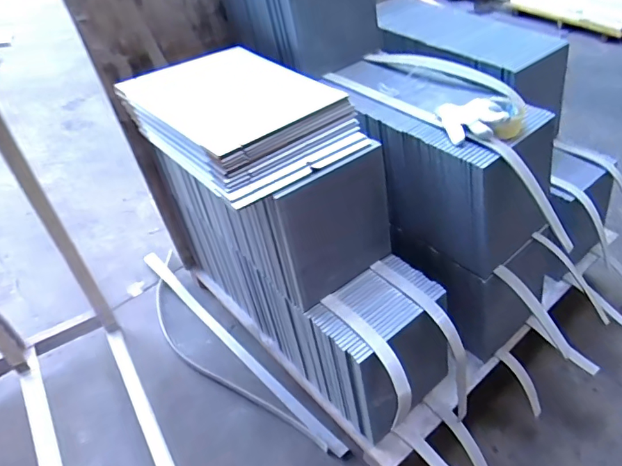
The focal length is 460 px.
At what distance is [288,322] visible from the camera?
1.203 m

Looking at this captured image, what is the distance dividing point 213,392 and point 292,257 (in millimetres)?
708

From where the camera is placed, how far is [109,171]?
242.7cm

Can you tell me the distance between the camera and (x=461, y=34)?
1.802 meters

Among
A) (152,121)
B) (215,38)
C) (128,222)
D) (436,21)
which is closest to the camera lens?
(152,121)

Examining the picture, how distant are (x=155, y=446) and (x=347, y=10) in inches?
52.03

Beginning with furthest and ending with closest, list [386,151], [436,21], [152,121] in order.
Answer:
[436,21] → [386,151] → [152,121]

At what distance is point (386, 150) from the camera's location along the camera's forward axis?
118.6 centimetres

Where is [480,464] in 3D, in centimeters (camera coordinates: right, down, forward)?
(43.6, 59.4, 114.5)

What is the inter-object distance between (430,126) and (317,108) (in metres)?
0.277

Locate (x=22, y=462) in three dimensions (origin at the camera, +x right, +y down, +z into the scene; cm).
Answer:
(-89.7, 71.7, 143.8)

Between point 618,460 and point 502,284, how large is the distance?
62.5cm

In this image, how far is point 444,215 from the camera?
1.152m

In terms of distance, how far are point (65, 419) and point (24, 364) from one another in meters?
0.235

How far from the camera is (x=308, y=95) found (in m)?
1.147

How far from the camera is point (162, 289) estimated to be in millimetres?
1823

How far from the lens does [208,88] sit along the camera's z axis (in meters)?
1.193

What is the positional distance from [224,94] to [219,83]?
2.33 inches

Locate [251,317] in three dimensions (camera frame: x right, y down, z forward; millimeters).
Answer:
(-187, 268, 1450)

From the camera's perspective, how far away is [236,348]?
1.611 meters

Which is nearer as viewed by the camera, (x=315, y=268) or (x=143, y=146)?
(x=315, y=268)

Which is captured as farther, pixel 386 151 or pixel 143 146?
pixel 143 146

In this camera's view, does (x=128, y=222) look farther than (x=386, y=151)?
Yes
